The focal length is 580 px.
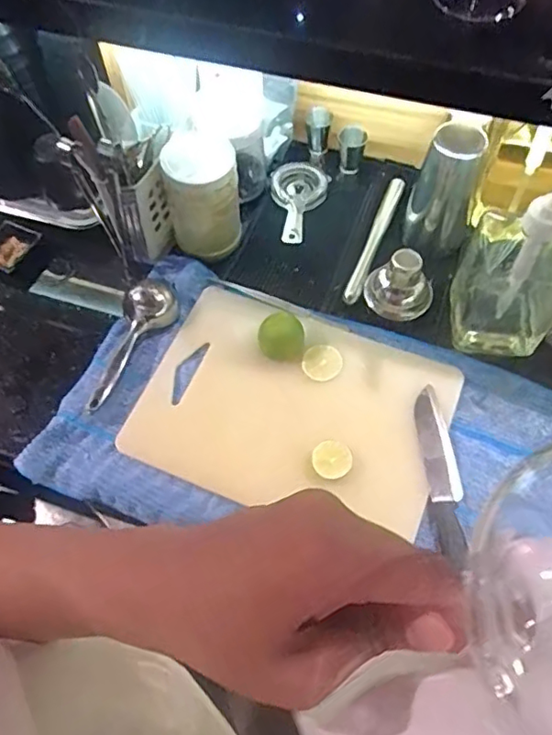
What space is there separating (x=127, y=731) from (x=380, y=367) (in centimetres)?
48.0

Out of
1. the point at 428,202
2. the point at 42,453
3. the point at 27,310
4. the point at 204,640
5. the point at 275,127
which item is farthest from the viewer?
the point at 27,310

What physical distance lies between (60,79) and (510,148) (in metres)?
0.596

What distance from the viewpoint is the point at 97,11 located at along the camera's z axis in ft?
1.880

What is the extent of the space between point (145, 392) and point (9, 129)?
0.412 metres

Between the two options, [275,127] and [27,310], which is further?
[27,310]

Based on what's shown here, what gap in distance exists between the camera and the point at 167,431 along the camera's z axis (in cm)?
68.6

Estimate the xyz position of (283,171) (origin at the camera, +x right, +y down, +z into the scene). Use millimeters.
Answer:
(12, -290, 856)

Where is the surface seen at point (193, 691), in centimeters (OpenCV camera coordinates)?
(-5.6, 21.8, 38.9)

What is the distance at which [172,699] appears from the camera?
1.212ft

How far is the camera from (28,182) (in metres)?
0.841

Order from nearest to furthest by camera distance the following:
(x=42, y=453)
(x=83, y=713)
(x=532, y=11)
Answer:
(x=83, y=713)
(x=532, y=11)
(x=42, y=453)

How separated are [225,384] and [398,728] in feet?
1.680

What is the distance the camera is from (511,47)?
0.582 metres

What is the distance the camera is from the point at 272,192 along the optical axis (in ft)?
2.757

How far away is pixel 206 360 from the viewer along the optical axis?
2.334ft

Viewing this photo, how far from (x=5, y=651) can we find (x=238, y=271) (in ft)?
1.874

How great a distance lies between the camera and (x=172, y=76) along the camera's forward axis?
0.719 meters

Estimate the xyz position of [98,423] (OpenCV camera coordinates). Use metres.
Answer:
(-0.210, 0.067, 0.685)

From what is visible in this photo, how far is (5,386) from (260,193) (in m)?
0.436

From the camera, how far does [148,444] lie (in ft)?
2.227

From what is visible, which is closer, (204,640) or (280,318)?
(204,640)

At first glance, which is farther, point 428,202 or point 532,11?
point 428,202
